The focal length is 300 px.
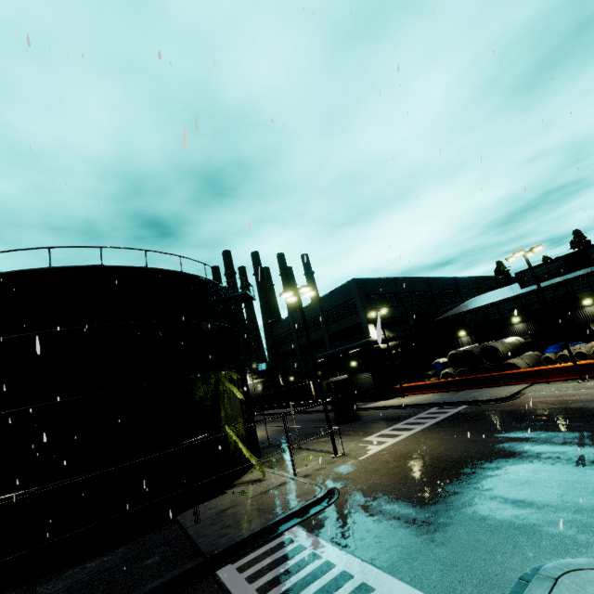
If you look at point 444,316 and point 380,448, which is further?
point 444,316

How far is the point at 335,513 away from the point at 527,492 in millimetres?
6120

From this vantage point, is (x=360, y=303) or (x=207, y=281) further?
(x=360, y=303)

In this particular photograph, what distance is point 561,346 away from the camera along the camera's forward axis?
2555 centimetres

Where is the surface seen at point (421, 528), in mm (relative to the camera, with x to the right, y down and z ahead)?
(3576, 6633, 8508)

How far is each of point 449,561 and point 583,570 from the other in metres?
2.51

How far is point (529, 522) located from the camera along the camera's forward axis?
769 cm

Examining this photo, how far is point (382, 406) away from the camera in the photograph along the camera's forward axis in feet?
97.1

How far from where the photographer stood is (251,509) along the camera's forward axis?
12.0m

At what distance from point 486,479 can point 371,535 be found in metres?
4.83

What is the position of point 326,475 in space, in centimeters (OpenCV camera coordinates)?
(141, 859, 1427)

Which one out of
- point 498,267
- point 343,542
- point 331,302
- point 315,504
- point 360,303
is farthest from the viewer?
point 498,267

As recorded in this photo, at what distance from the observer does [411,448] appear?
15.6 meters

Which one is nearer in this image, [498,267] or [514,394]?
[514,394]

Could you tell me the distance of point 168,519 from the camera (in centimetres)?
1305

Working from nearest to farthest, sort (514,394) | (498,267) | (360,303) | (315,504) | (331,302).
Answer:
(315,504) < (514,394) < (360,303) < (331,302) < (498,267)

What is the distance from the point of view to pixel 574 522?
23.9 feet

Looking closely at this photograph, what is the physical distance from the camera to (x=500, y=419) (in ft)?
55.5

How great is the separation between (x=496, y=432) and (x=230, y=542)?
44.2ft

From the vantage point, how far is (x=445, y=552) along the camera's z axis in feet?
24.0

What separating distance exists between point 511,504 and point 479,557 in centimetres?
267

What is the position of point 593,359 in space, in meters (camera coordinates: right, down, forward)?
(22.78, 4.81, 22.81)

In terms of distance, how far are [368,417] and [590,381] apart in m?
16.0
